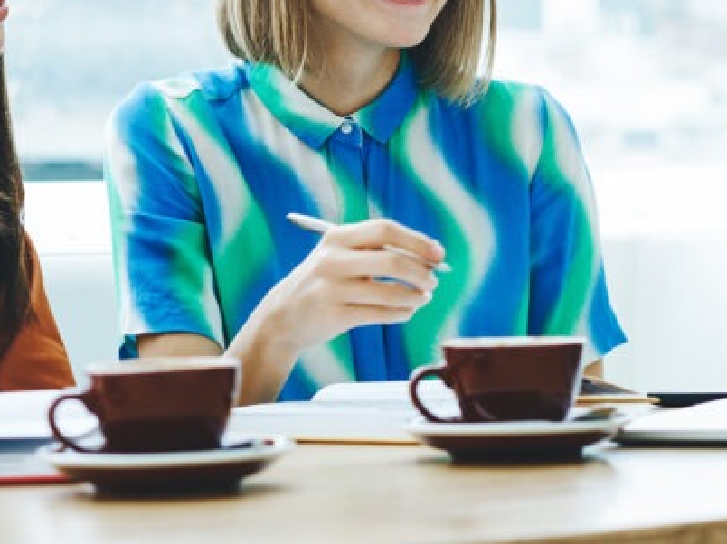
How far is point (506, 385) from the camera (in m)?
1.264
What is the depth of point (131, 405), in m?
1.116
